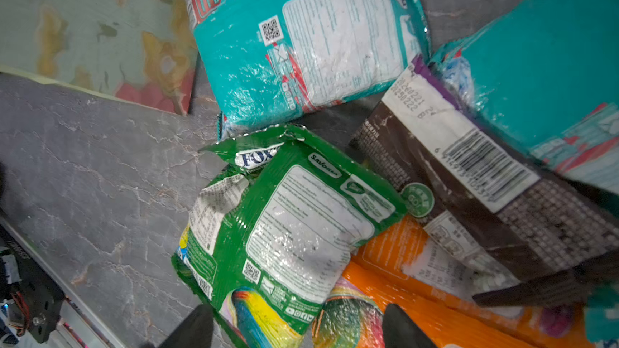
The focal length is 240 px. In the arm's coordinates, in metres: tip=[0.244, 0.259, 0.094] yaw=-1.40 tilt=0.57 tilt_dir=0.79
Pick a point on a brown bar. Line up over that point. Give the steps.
Brown bar: at (470, 189)
Spot straight below the gripper: (317, 281)
Offset right in the picture ≈ 0.069 m
Offset up in the picture ≈ 0.046 m
Picture right, in the arm's axes = (cos(yaw), sin(yaw)) = (cos(-1.40), sin(-1.40)) = (0.170, -0.985)
Picture up, in the arm's axes = (-sin(yaw), cos(yaw)) = (0.985, 0.170)
Move = offset right · picture right + offset up · picture up = 0.069 · (0.170, -0.985) + 0.046 · (0.985, 0.170) = (0.057, -0.060) m
Target = tip + move = (0.244, 0.259) + (0.057, -0.060) = (0.301, 0.199) m
Distance to move = √(0.057² + (-0.060)²) = 0.083 m
Lined up already (within 0.02 m)? 0.083 ≥ 0.02, so no
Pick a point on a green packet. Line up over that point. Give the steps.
Green packet: at (284, 234)
Spot straight below the gripper: (317, 281)
Offset right in the picture ≈ -0.017 m
Offset up in the picture ≈ 0.022 m
Picture right, in the arm's axes = (cos(yaw), sin(yaw)) = (cos(-1.40), sin(-1.40)) = (0.170, -0.985)
Picture up, in the arm's axes = (-sin(yaw), cos(yaw)) = (0.985, 0.170)
Move = offset right · picture right + offset up · picture up = -0.017 · (0.170, -0.985) + 0.022 · (0.985, 0.170) = (0.019, 0.020) m
Target = tip + move = (0.244, 0.259) + (0.019, 0.020) = (0.263, 0.279) m
Distance to move = √(0.019² + 0.020²) = 0.028 m
Lined up already (within 0.02 m)? 0.028 ≥ 0.02, so no
